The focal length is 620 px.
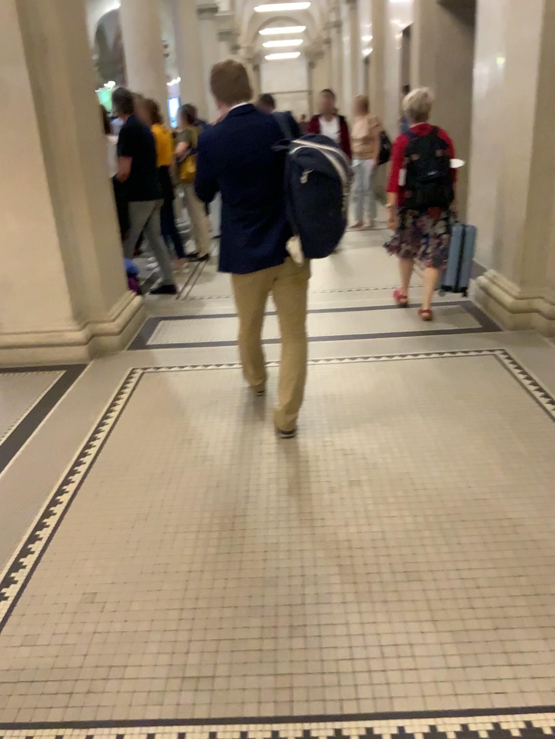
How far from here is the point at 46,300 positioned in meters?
4.18

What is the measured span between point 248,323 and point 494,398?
4.53 ft

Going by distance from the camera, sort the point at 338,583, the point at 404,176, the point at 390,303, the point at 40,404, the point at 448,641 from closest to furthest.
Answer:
the point at 448,641
the point at 338,583
the point at 40,404
the point at 404,176
the point at 390,303

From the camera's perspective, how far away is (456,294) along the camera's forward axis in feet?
15.7

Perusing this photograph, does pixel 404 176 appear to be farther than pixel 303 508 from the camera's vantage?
Yes

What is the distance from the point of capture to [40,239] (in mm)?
4059

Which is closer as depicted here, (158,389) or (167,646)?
(167,646)

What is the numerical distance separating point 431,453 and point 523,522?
590mm

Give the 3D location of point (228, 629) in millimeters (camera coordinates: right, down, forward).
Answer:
(-155, 810, 1902)

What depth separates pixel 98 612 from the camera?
78.8 inches

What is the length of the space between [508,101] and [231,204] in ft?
8.07

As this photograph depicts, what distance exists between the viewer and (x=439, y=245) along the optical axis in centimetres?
450

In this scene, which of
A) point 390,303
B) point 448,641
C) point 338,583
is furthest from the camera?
point 390,303

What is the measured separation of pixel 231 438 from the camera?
3.05 m

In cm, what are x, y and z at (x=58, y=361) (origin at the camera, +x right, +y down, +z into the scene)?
(-151, -4, 421)

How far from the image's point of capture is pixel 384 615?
1921 mm

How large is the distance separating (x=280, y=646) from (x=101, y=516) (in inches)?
39.6

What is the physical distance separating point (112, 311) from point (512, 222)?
2931 mm

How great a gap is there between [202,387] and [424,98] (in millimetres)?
2560

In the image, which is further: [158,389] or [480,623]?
[158,389]

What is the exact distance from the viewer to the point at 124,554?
227 cm

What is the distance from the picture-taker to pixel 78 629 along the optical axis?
76.2 inches

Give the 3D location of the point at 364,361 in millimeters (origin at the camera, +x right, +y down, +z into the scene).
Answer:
(545, -41, 3924)
